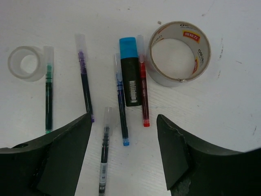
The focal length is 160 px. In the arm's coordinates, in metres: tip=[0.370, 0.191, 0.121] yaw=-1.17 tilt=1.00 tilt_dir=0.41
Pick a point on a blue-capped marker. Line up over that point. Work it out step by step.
Blue-capped marker: at (129, 81)
Where the gripper would land: (127, 118)
Offset right in the picture: about 0.003 m
Offset up in the picture: about 0.054 m
Picture right, in the arm's axes = (cos(yaw), sin(yaw)) = (cos(-1.17), sin(-1.17)) = (0.390, -0.921)
Picture up, in the arm's axes = (-sin(yaw), cos(yaw)) = (0.921, 0.390)
Move = offset right * picture right + offset up * picture up = 0.003 * (0.390, -0.921) + 0.054 * (0.921, 0.390) = (0.051, 0.018) m
Target = tip + move = (0.370, 0.191) + (0.051, 0.018) = (0.421, 0.209) m
Distance to move = sqrt(0.051^2 + 0.018^2) = 0.054 m
Lined up to begin with (within 0.02 m)? 0.054 >= 0.02, so no
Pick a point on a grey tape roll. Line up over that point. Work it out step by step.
Grey tape roll: at (179, 53)
Where the gripper would land: (127, 118)
Offset right in the picture: about 0.083 m
Offset up in the picture: about 0.105 m
Picture right, in the arm's axes = (cos(yaw), sin(yaw)) = (cos(-1.17), sin(-1.17)) = (0.390, -0.921)
Picture up, in the arm's axes = (-sin(yaw), cos(yaw)) = (0.921, 0.390)
Move = offset right * picture right + offset up * picture up = 0.083 * (0.390, -0.921) + 0.105 * (0.921, 0.390) = (0.129, -0.035) m
Target = tip + move = (0.370, 0.191) + (0.129, -0.035) = (0.499, 0.156) m
Distance to move = sqrt(0.129^2 + (-0.035)^2) = 0.134 m
Lined up to begin with (within 0.02 m)? 0.134 >= 0.02, so no
